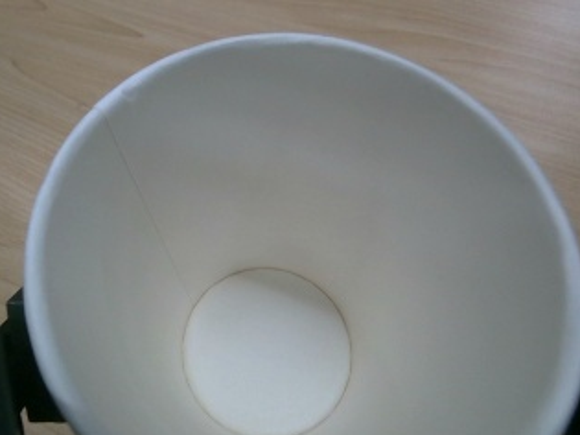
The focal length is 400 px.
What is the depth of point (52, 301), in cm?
6.2
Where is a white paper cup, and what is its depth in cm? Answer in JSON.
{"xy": [308, 249], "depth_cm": 12.4}
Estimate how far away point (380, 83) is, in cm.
8.0
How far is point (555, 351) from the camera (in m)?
0.059
